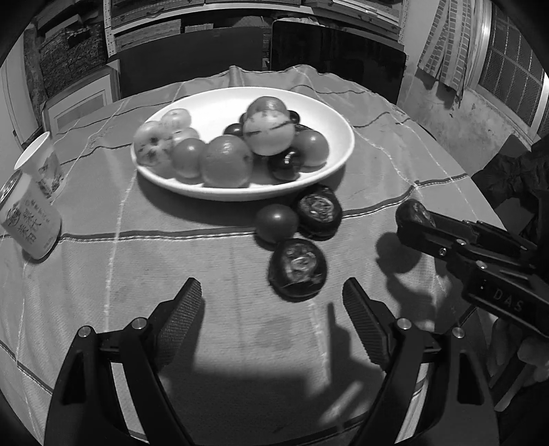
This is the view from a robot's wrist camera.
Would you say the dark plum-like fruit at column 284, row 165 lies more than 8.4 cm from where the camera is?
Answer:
Yes
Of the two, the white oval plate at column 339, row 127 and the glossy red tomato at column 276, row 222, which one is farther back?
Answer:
The white oval plate
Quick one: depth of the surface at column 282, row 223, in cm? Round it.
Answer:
15 cm
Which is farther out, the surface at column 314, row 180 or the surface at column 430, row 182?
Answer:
The surface at column 430, row 182
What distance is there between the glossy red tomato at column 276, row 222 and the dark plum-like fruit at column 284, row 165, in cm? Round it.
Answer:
6 cm
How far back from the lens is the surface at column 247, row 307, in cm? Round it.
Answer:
13 cm
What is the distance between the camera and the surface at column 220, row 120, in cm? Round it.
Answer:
27 cm
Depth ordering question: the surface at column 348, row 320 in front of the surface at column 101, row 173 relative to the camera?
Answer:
Yes
